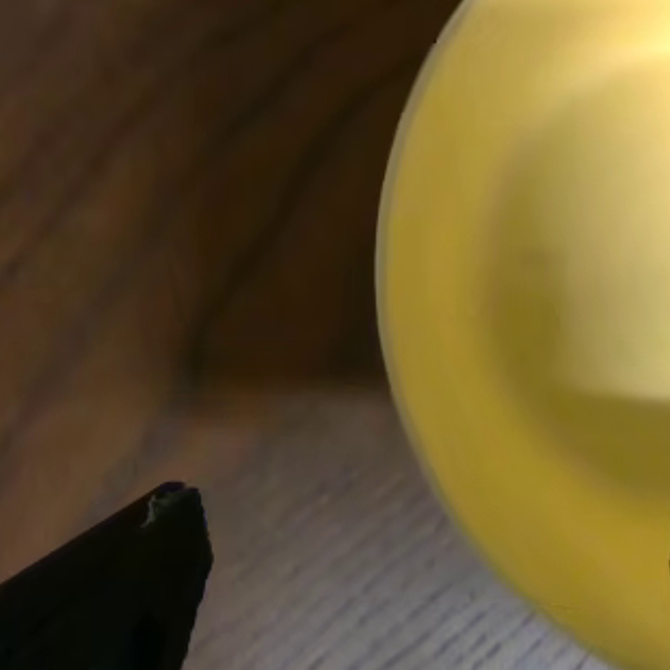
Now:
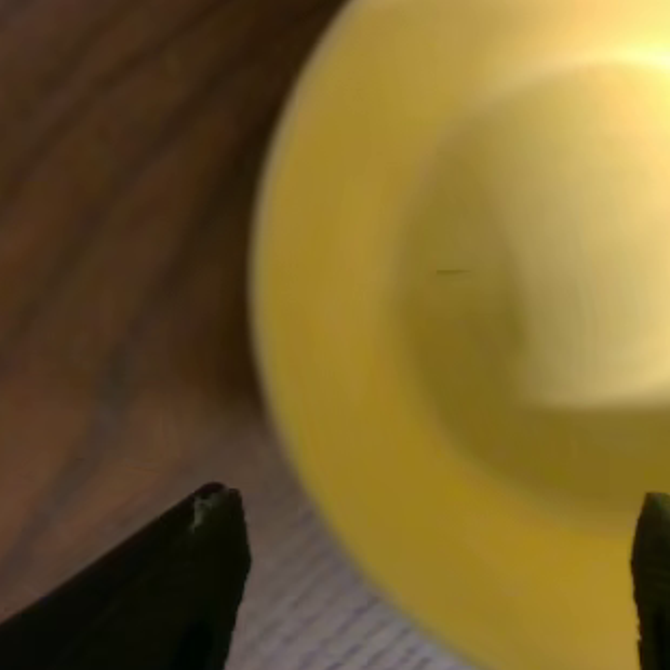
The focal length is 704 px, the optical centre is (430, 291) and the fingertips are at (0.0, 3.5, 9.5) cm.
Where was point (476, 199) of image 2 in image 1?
[566, 188]
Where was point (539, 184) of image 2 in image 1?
[628, 175]
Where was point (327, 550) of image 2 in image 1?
[406, 533]
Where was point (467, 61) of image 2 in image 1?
[560, 54]
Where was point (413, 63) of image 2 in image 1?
[512, 50]
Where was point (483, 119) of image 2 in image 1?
[576, 109]
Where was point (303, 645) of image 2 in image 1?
[375, 628]
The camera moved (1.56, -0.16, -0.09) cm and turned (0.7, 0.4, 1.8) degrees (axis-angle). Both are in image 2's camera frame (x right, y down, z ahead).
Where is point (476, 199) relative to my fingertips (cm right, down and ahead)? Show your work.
Same point in image 1: (566, 188)
Lens distortion: small
Without the rotation = (566, 188) rotated by (-0.7, -0.4, -1.8) degrees = (558, 193)
Parallax in x = 558 − 476 = 82 px
Pixels from centre = 558 − 430 = 128 px
Depth = (focal length × move right − pixels from centre × move ahead) / parallax = (704 × 1.56 − 128 × (-0.09)) / 82 = (1098.24 − (-11.52)) / 82 = 1109.76 / 82 = 13.5 cm
Right of the camera = (x − centre x) × depth / focal length = (476 − 430) × 13.5 / 704 = 0.9 cm
Down from the camera = (y − centre y) × depth / focal length = (199 − 291) × 13.5 / 704 = -1.8 cm
From the fingertips = (right, down, depth) − fingertips = (0.9, -1.8, 13.5) − (0.0, 3.5, 9.5) = (0.9, -5.3, 4.0) cm
Would closing now pinch that exact spot? no
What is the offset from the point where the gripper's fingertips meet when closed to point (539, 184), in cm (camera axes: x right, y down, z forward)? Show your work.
Same point in image 1: (628, 175)
Lens distortion: small
Without the rotation = (628, 175) rotated by (-0.7, -0.4, -1.8) degrees = (619, 178)
Parallax in x = 619 − 539 = 80 px
Pixels from centre = 619 − 430 = 189 px
Depth = (focal length × move right − pixels from centre × move ahead) / parallax = (704 × 1.56 − 189 × (-0.09)) / 80 = (1098.24 − (-17.01)) / 80 = 1115.25 / 80 = 13.9 cm
Right of the camera = (x − centre x) × depth / focal length = (539 − 430) × 13.9 / 704 = 2.2 cm
Down from the camera = (y − centre y) × depth / focal length = (184 − 291) × 13.9 / 704 = -2.1 cm
From the fingertips = (right, down, depth) − fingertips = (2.2, -2.1, 13.9) − (0.0, 3.5, 9.5) = (2.2, -5.6, 4.4) cm
Would closing now pinch that exact spot? no
